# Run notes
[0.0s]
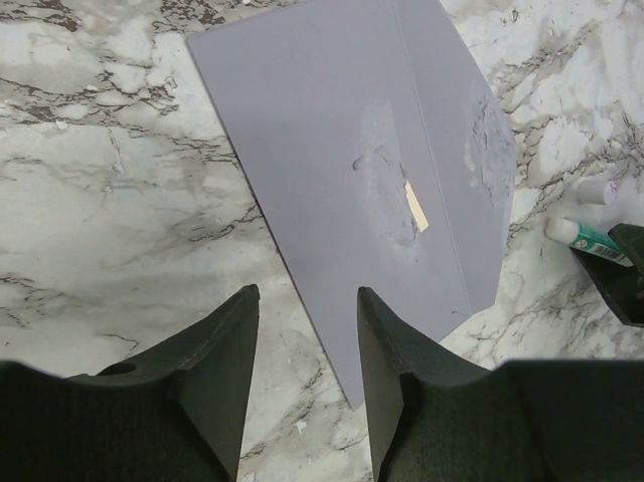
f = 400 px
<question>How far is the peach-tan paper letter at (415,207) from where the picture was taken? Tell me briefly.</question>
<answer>Estimated at 9.5 inches.</answer>
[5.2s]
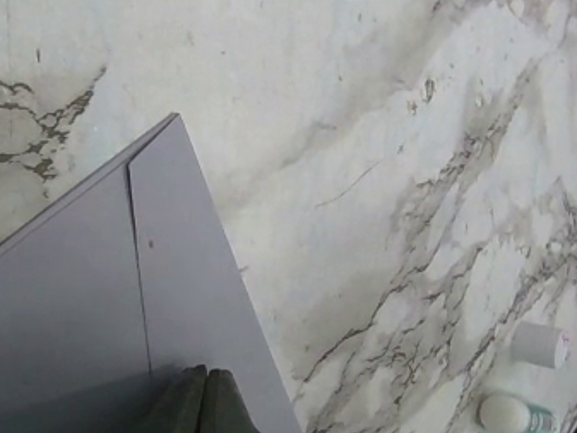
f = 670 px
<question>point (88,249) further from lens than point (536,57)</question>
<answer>no</answer>
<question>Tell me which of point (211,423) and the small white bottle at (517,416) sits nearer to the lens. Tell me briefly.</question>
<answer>Point (211,423), I think.</answer>
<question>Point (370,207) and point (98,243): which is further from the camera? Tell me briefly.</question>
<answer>Point (370,207) lies farther out.</answer>
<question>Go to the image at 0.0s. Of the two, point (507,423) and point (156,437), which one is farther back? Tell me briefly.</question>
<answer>It's point (156,437).</answer>
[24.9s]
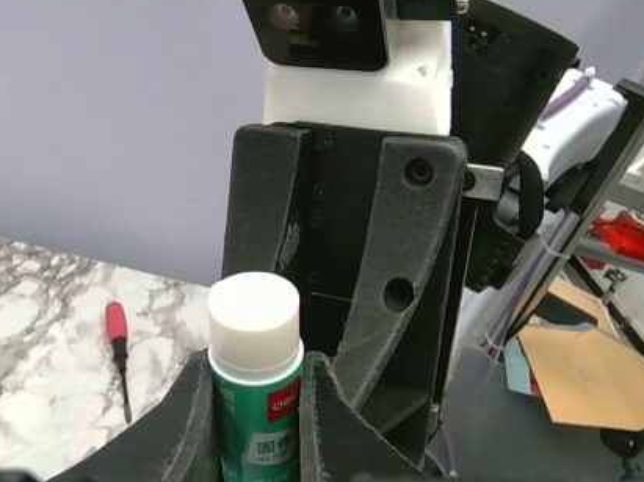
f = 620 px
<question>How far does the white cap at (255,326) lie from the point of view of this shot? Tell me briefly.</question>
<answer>Its depth is about 4.4 inches.</answer>
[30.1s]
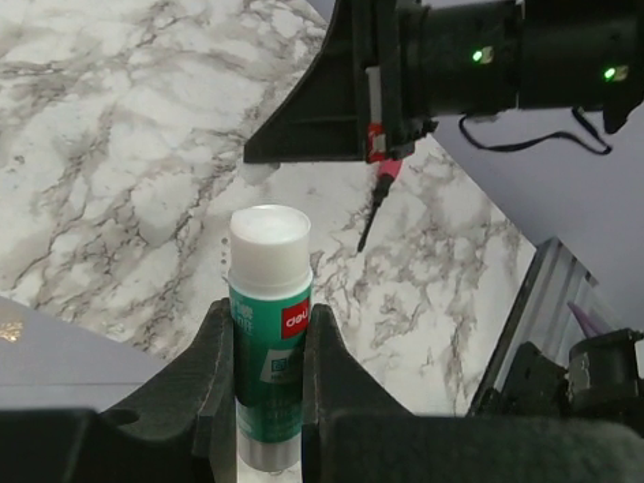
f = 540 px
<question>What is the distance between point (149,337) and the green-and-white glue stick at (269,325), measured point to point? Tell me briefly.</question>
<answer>About 11.2 inches.</answer>
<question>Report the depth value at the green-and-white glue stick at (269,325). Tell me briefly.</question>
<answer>About 4.7 inches.</answer>
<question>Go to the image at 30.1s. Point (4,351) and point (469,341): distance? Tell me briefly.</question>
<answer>Best guess: 17.0 inches.</answer>
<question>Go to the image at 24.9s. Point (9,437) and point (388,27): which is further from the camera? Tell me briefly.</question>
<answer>Point (9,437) is more distant.</answer>
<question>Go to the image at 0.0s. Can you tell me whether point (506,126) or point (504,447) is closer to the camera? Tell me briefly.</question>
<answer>I'd say point (504,447).</answer>
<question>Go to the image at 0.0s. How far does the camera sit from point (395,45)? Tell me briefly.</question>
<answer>Somewhere near 8.4 inches.</answer>
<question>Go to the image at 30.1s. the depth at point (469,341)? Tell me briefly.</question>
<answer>About 22.3 inches.</answer>
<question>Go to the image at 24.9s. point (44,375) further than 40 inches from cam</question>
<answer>no</answer>
